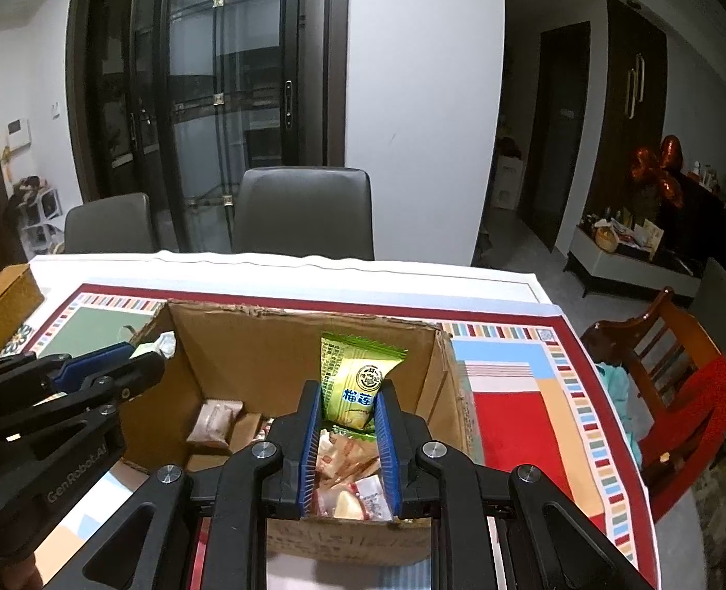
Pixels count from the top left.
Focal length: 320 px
Prompt: Tell me the distance from the camera to the spot at (300, 72). No need to be exact.
Response: Around 1059 millimetres

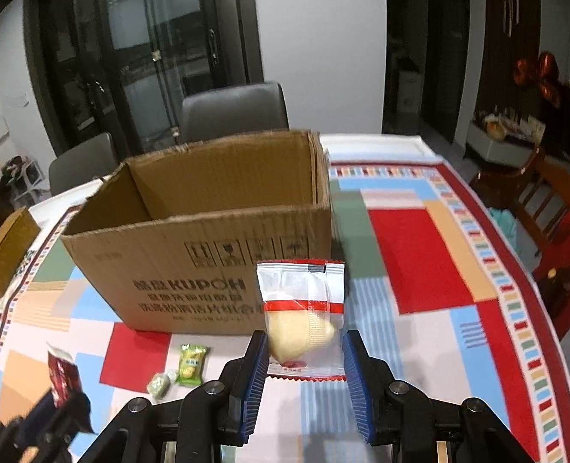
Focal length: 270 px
Prompt: Tell me the distance from the camera to the spot at (153, 292). No need to be exact.
Response: Around 206 millimetres

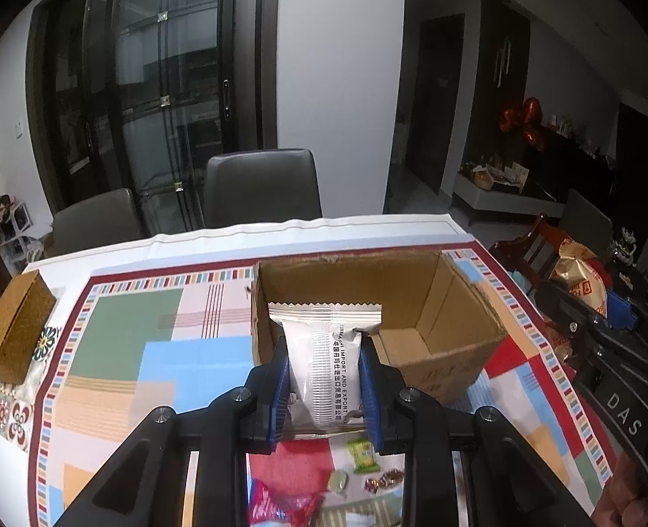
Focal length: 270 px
Prompt: Tell me the distance from the camera to the spot at (473, 380). No need to be exact.
Response: Around 248 millimetres

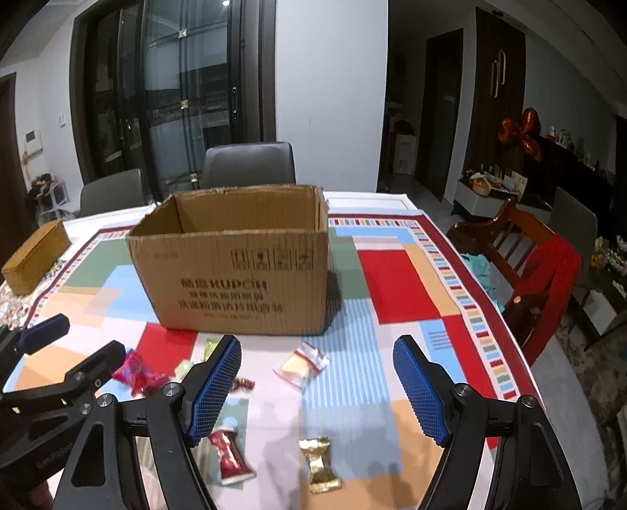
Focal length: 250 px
Prompt: Tell me the distance from the camera to the spot at (191, 172). No need to be exact.
Response: Around 1500 millimetres

